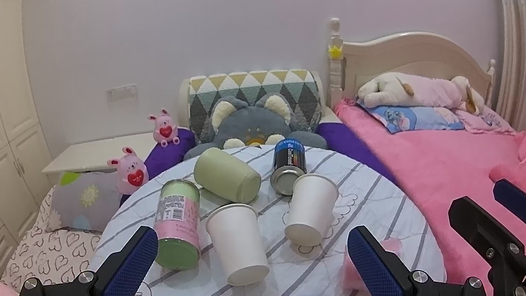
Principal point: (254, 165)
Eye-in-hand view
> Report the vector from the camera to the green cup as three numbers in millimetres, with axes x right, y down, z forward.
(-39, 28, 374)
